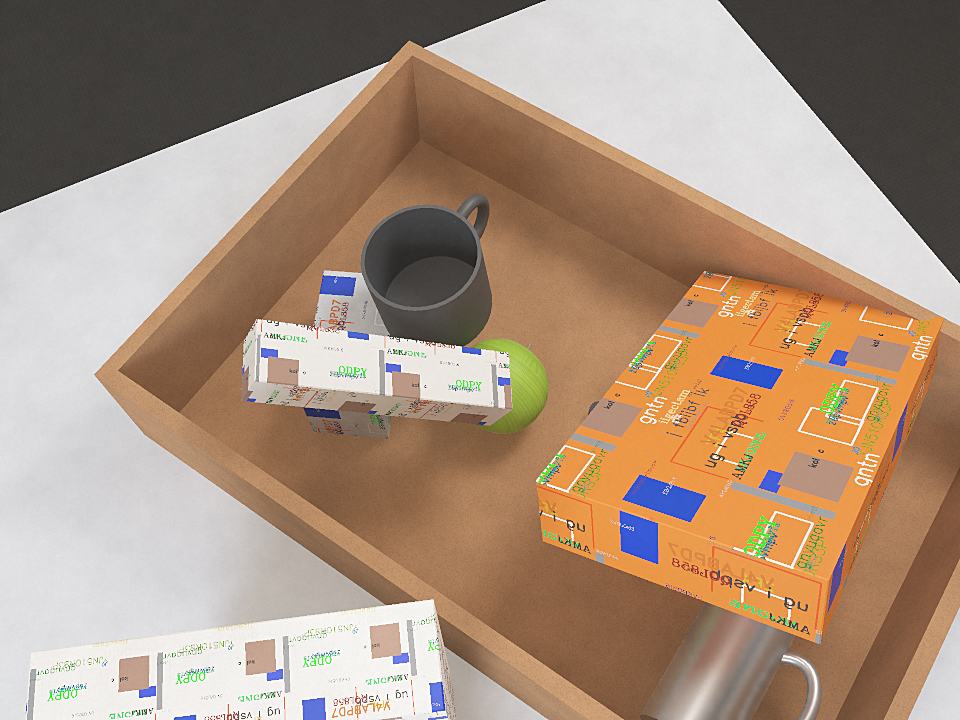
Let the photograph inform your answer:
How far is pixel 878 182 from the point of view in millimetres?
1920

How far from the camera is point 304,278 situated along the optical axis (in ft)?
2.96

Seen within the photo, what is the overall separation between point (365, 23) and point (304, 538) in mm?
1620

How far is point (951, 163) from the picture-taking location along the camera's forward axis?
6.362ft

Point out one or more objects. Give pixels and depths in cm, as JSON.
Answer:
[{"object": "box", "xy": [374, 374], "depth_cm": 68.4}]

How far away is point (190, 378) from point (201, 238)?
164 millimetres

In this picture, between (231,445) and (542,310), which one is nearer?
(231,445)

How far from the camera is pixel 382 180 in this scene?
948mm

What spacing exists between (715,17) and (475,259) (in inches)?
18.27

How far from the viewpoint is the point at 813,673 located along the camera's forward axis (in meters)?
0.69

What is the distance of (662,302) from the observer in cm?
88.9

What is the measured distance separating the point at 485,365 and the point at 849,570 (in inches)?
11.21

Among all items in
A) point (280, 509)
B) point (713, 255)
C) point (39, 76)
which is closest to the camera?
point (280, 509)

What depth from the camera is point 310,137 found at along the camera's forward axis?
980 millimetres

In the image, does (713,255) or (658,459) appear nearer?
(658,459)

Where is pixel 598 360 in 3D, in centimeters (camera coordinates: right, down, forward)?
(10.5, 0.0, 86.4)

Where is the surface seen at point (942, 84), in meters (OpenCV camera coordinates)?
(0.959, -0.571, 2.029)

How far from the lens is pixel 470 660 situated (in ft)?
2.41
